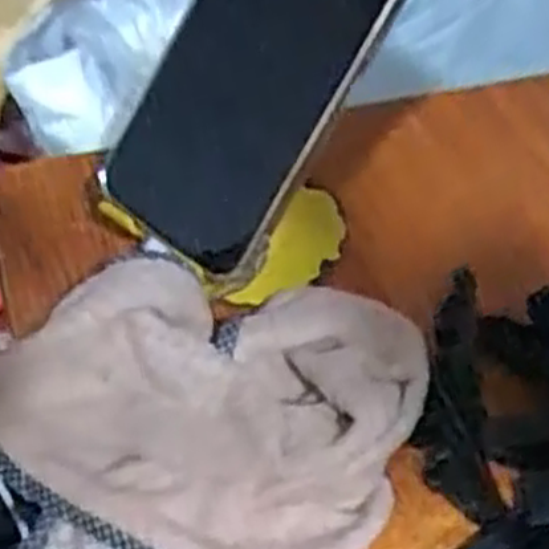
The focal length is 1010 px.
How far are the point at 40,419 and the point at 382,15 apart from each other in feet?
0.648

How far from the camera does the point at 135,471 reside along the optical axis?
1.209 feet

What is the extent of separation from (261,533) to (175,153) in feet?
0.567

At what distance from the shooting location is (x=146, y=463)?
0.368 m

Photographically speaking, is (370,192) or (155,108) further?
(370,192)

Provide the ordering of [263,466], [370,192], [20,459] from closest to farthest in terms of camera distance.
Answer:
[263,466] < [20,459] < [370,192]

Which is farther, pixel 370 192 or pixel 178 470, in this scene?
pixel 370 192

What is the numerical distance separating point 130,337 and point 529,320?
0.539 feet

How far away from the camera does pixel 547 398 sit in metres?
0.389

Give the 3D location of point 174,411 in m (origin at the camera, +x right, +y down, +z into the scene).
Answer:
(-0.035, 0.049, 0.371)

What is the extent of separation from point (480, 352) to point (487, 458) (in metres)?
0.048

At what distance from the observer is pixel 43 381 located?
394mm

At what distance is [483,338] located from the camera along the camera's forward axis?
41.7cm

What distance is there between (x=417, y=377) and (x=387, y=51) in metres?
0.401

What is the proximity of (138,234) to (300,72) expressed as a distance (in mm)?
95

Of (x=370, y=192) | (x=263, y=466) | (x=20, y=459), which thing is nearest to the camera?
(x=263, y=466)

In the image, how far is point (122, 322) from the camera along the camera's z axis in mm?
376

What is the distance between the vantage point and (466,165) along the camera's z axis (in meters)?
0.495

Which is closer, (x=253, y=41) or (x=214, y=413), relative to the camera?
(x=214, y=413)

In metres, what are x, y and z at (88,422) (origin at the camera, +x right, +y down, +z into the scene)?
(-0.067, 0.054, 0.385)

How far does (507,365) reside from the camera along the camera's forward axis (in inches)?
15.99

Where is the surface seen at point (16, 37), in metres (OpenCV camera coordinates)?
(-0.162, -0.150, 0.656)

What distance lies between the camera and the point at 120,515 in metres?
0.364
